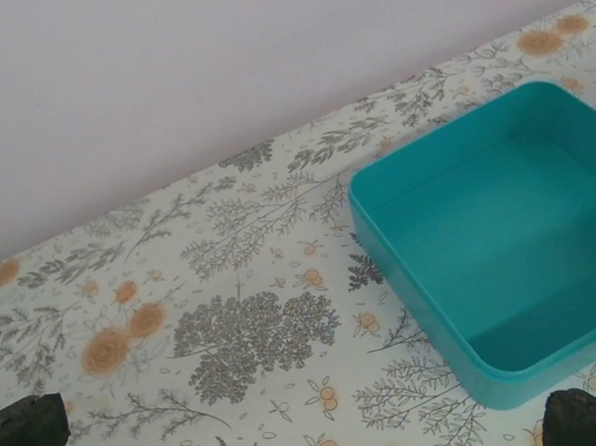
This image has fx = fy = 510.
[request] I'm wondering how far the teal box near (544, 238) is from the spot at (276, 290).
A) 20.5 cm
B) 10.5 cm
[reply] A) 20.5 cm
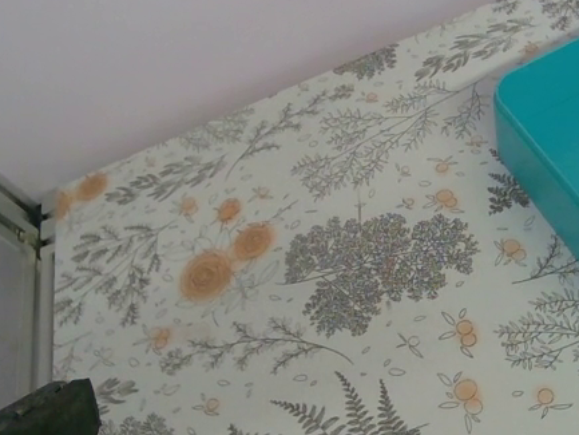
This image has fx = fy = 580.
[request] I'm wondering how far the spot at (364, 432) is from the spot at (290, 419).
A) 14.8 cm
B) 8.2 cm
C) 4.6 cm
D) 2.5 cm
[reply] C) 4.6 cm
